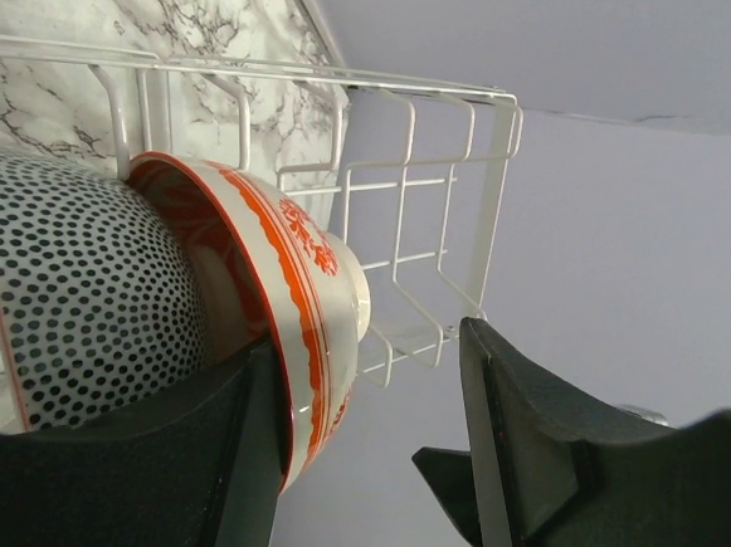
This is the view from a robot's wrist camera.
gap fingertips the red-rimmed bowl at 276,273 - 4 centimetres
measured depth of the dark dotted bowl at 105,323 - 10 centimetres
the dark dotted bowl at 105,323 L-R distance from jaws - left 6 centimetres
